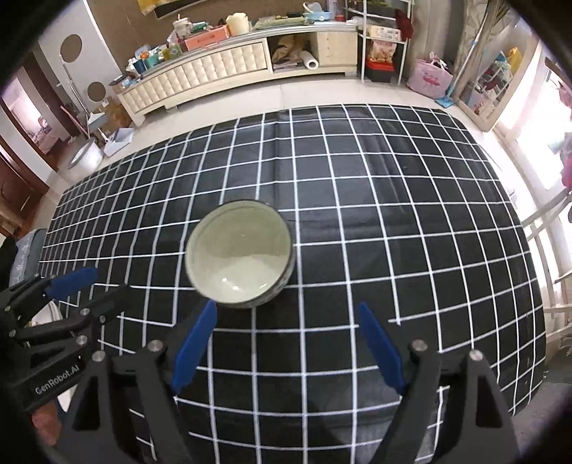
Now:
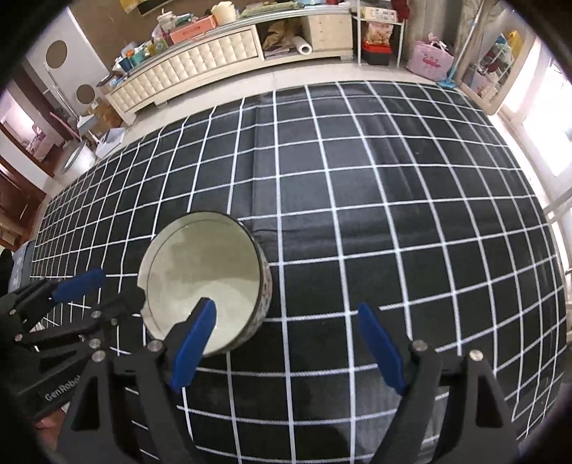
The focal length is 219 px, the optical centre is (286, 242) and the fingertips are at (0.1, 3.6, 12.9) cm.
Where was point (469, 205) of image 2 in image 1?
[446, 208]
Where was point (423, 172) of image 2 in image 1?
[409, 182]
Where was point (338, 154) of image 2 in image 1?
[341, 165]
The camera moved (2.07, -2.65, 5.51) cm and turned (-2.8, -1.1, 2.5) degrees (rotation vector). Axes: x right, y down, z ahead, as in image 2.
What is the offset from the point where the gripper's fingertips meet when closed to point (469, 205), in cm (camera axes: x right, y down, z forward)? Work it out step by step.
Same point in image 1: (446, 208)
Lens distortion: too large to triangulate
Depth by eye ≈ 16.5 cm
Right of the camera ≈ 19.1 cm
Down from the camera ≈ -3.8 cm
From the fingertips = (right, down, depth) - fingertips = (19.1, -3.8, 16.5) - (0.1, 3.6, 12.9) = (19.0, -7.4, 3.6) cm
If I closed now, would that point be between the fingertips? no
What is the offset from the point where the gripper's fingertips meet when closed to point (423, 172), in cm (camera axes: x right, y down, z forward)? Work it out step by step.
Same point in image 1: (409, 182)
Lens distortion: too large to triangulate
Depth by eye ≈ 18.6 cm
Right of the camera ≈ 14.3 cm
Down from the camera ≈ -7.2 cm
From the fingertips = (right, down, depth) - fingertips = (14.3, -7.2, 18.6) - (0.1, 3.6, 12.9) = (14.2, -10.8, 5.7) cm
If I closed now, would that point be between the fingertips? no
